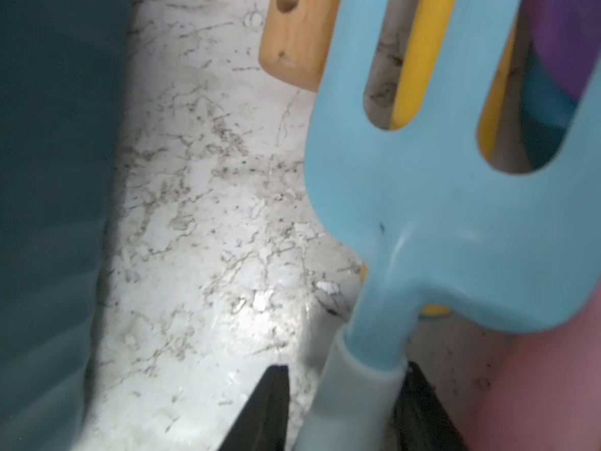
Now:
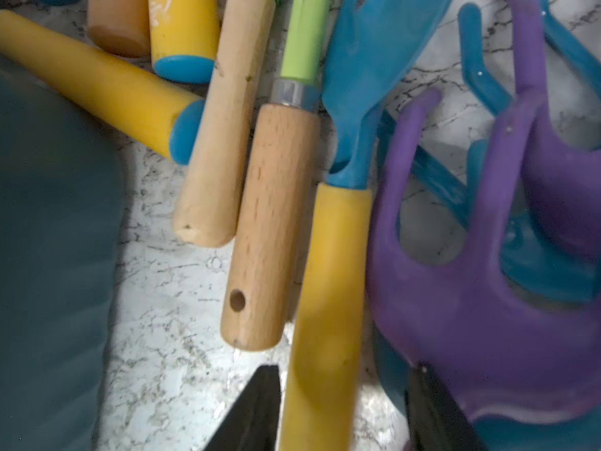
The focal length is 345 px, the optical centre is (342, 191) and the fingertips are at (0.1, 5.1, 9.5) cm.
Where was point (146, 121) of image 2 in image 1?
out of view
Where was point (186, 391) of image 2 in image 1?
[217, 186]
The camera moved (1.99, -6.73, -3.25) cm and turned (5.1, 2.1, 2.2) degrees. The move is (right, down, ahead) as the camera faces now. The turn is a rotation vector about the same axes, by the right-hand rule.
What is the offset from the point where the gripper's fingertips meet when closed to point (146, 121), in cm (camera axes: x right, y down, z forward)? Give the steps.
In image 1: out of view, so can't triangulate
Estimated depth ≈ 12.4 cm
Right of the camera ≈ -7.0 cm
Down from the camera ≈ -2.3 cm
Offset = (right, down, depth) - fingertips = (-7.0, -2.3, 12.4) - (0.1, 5.1, 9.5) = (-7.1, -7.4, 2.9) cm
Would closing now pinch that exact spot? no
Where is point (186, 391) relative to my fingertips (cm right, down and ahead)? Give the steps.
In image 1: (217, 186)
Lens distortion: small, but non-square pixels can throw off triangulation
Estimated depth ≈ 14.3 cm
Right of the camera ≈ -6.4 cm
Down from the camera ≈ 7.7 cm
Offset = (right, down, depth) - fingertips = (-6.4, 7.7, 14.3) - (0.1, 5.1, 9.5) = (-6.5, 2.6, 4.8) cm
Would closing now pinch that exact spot? no
